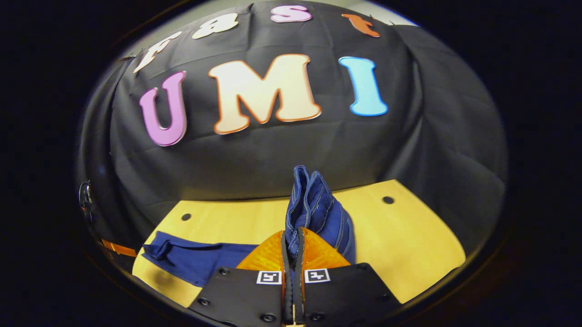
Identify the one closer to the camera: point x=211, y=234 or point x=368, y=256.

point x=368, y=256

Find the depth of point x=408, y=207. [cm]

40.3

what depth is point x=226, y=174 at
[cm]

52.0

Range to point x=375, y=80? [cm]

39.7

Range to point x=407, y=126? [cm]

50.6

In this picture, how far from the camera is point x=348, y=163? [cm]

54.6

So how far is point x=368, y=256 from point x=226, y=174? [cm]

56.0

